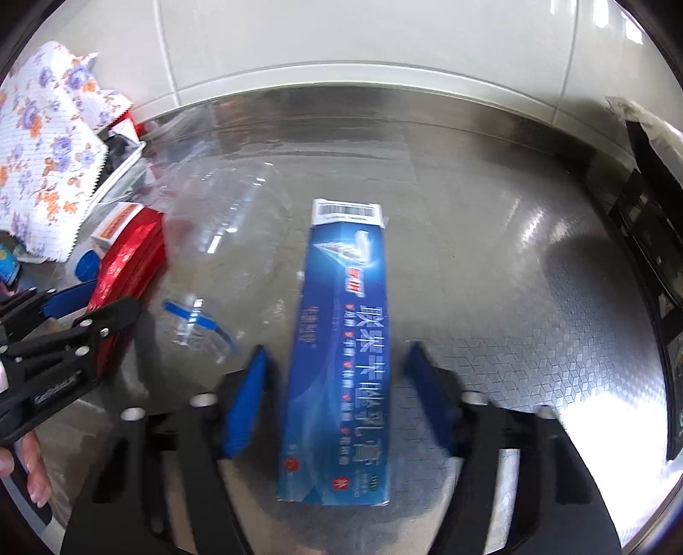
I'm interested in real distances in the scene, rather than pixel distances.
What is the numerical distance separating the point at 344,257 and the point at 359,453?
0.085 metres

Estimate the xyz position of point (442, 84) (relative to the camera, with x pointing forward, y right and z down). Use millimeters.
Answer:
(251, 132, -255)

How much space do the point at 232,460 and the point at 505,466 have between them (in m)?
0.131

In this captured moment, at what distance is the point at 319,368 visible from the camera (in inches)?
3.72

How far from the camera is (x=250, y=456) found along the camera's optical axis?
9.5cm

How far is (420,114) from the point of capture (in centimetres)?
28.5

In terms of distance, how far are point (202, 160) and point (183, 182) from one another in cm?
4.4

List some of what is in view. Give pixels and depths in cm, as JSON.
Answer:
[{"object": "blue toothpaste box", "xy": [342, 342], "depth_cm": 10.1}]

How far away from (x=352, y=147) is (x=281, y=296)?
18.1 centimetres

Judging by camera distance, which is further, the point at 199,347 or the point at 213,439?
the point at 199,347

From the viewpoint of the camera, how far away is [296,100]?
28.4cm

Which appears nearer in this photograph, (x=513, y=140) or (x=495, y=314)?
(x=495, y=314)

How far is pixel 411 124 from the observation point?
289mm

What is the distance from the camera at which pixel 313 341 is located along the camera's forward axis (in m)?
0.101

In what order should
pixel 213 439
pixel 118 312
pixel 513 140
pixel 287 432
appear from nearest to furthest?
1. pixel 213 439
2. pixel 287 432
3. pixel 118 312
4. pixel 513 140

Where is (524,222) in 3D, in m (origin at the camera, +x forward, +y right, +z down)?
(0.182, 0.158, -0.050)

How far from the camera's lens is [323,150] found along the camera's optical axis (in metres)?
0.242

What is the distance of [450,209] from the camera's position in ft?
0.614
